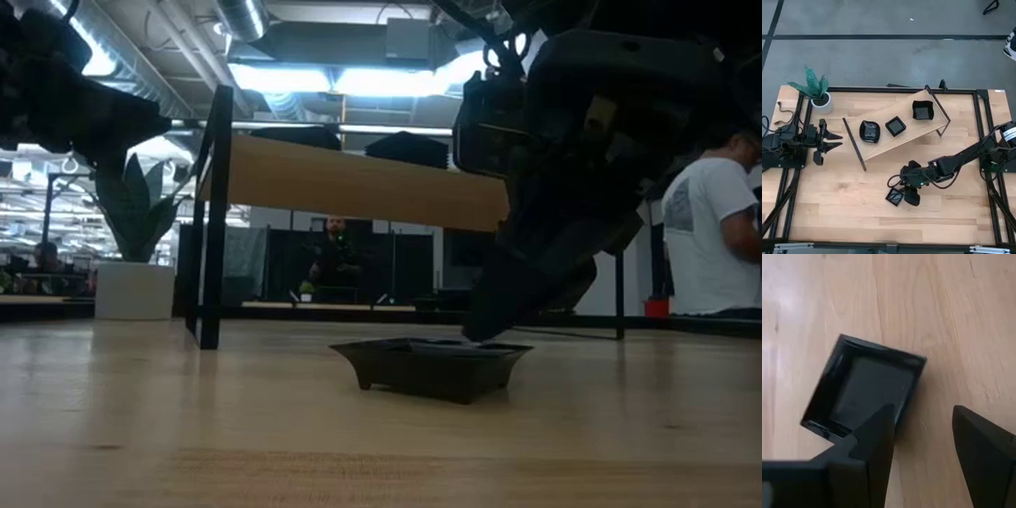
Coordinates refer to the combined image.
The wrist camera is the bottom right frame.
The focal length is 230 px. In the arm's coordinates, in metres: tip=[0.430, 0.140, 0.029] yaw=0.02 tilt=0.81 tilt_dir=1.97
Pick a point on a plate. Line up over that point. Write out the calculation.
Plate: at (903, 406)
Spot straight below the gripper: (935, 428)
Error right in the image ≈ -0.013 m
Error up in the image ≈ 0.010 m
Image right, in the arm's axes = (cos(yaw), sin(yaw)) = (cos(0.02), sin(0.02)) = (1.000, 0.020)
Image up, in the arm's axes = (-sin(yaw), cos(yaw)) = (-0.020, 1.000)
Move = error right × image right + error up × image up = -0.013 × (1.000, 0.020) + 0.010 × (-0.020, 1.000) = (-0.013, 0.010) m
Target = tip + move = (0.430, 0.140) + (-0.013, 0.010) = (0.417, 0.150) m
Distance to move = √((-0.013)² + 0.010²) = 0.016 m
Lined up already (within 0.02 m)? 0.016 < 0.02, so yes
